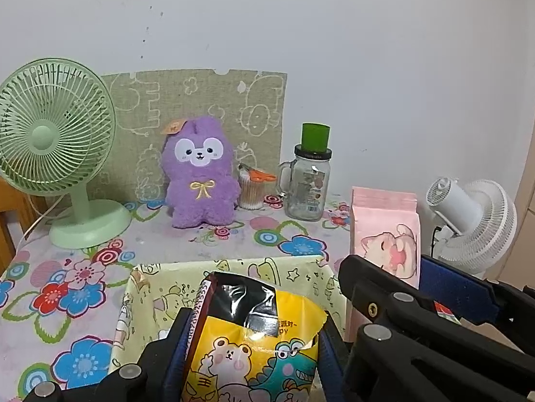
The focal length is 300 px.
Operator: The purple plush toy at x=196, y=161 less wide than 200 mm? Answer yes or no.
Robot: Yes.
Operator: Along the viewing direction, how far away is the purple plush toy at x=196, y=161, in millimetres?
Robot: 525
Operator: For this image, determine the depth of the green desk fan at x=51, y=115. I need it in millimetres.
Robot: 316
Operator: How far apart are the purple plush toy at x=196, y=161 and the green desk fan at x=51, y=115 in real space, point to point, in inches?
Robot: 10.8
